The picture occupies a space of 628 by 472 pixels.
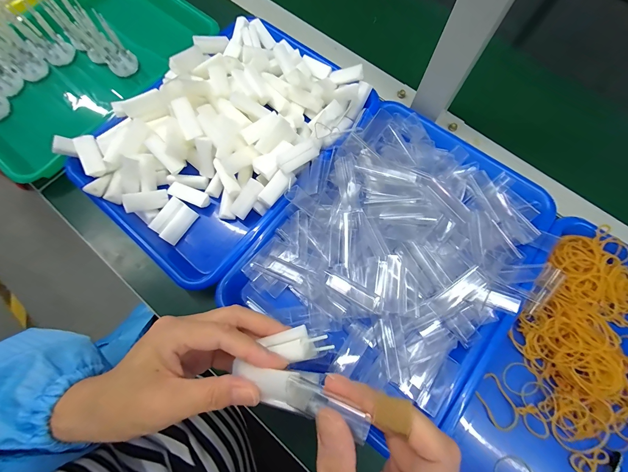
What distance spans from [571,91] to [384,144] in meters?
0.961

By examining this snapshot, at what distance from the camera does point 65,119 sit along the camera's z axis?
39.6 centimetres

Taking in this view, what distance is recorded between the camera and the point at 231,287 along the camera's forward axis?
1.002 feet

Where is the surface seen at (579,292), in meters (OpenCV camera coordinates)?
(0.279, 0.059, 0.296)

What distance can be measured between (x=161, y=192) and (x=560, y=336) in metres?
0.459

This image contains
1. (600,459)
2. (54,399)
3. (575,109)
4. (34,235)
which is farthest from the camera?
(34,235)

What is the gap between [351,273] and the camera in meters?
0.294

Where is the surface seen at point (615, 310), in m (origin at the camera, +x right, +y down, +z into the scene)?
(0.318, 0.079, 0.297)

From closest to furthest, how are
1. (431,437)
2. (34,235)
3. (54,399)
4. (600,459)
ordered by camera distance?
(431,437), (54,399), (600,459), (34,235)

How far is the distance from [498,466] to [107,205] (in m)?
0.486

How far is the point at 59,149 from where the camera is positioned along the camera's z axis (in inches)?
12.49

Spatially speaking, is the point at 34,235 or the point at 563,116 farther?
the point at 34,235

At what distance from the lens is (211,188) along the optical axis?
1.112 feet

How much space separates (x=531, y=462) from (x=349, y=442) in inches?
9.44

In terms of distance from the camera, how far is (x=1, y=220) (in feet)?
3.634

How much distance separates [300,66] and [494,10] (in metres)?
0.213

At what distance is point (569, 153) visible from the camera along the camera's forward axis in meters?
0.914

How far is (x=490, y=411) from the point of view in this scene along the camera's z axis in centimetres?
28.0

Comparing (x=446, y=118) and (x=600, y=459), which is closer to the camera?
(x=600, y=459)

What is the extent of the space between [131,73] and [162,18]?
0.197 metres

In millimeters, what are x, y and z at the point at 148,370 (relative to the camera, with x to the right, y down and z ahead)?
(-111, 90, 190)

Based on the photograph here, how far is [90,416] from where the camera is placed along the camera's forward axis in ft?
0.614
